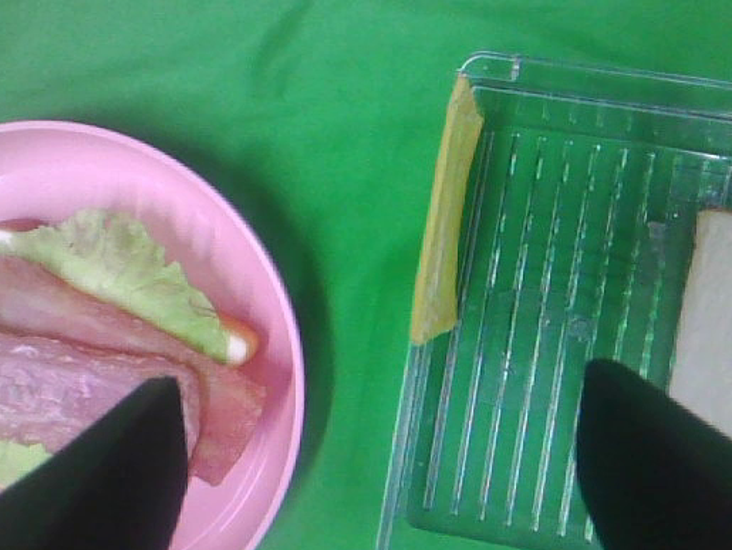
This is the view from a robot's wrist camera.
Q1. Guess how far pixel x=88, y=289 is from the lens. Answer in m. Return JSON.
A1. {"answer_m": 0.289}

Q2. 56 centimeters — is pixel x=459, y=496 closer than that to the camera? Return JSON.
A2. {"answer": true}

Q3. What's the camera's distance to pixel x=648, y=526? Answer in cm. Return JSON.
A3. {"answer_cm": 9.6}

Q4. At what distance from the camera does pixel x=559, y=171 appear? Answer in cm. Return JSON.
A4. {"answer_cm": 29.6}

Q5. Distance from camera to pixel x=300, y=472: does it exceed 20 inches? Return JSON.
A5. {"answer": false}

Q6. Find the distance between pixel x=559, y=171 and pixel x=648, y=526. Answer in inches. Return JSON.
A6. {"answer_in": 8.6}

